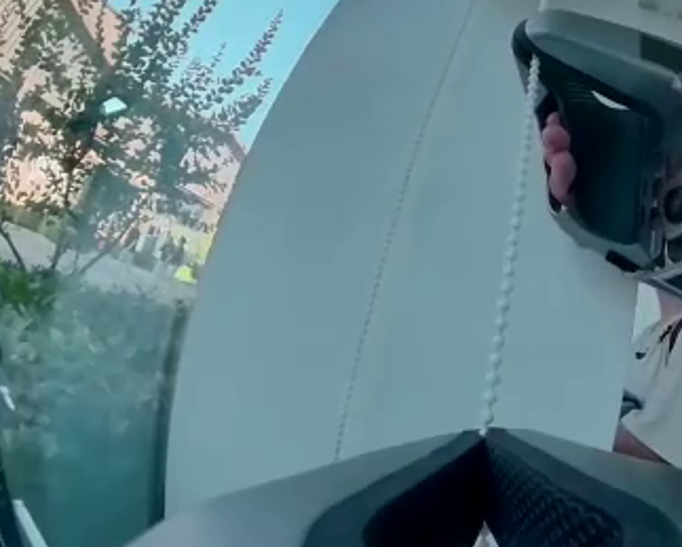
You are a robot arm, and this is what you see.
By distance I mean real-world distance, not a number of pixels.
Input: how far apart pixel (634, 47) and pixel (636, 87)
Output: 19 mm
Input: Tell me how far into the scene pixel (560, 376) sits, measured from the camera.
Output: 166 mm
Input: Pixel (651, 446) farther than pixel (636, 87) by?
Output: 224 mm
Input: How far is pixel (440, 176) from where the picture was taken?
Output: 243 mm
Input: Give the depth of pixel (370, 68) relative to the camera.
Output: 302 mm
